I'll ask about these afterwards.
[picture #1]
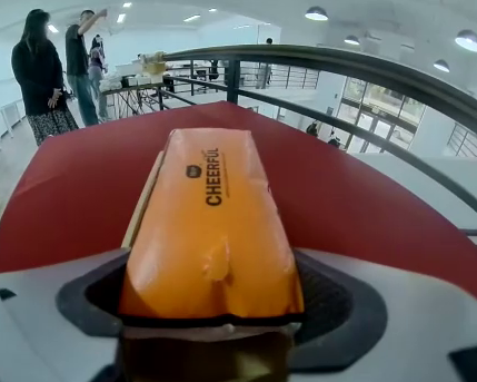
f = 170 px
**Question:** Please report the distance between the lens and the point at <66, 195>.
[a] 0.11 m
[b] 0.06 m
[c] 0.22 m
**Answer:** c

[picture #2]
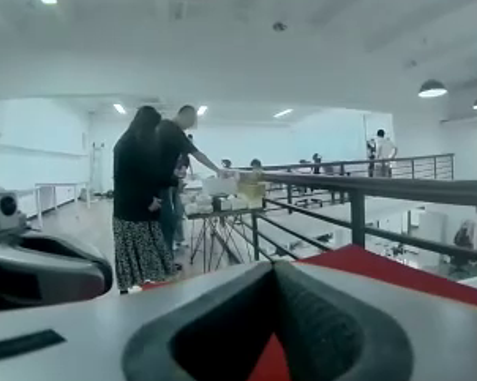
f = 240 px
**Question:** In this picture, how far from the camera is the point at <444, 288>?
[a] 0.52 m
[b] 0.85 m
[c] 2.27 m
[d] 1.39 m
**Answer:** a

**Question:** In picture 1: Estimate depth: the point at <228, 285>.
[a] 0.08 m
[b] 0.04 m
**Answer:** a

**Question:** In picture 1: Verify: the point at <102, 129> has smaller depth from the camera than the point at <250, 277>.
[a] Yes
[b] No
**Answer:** b

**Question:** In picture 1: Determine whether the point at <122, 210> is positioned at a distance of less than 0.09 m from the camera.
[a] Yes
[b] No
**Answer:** b

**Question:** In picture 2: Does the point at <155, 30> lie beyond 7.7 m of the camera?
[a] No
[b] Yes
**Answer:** a

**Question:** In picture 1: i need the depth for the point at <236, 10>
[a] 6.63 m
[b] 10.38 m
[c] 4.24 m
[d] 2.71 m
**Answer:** d

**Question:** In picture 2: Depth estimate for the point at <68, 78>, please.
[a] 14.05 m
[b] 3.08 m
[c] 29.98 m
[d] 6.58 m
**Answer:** b

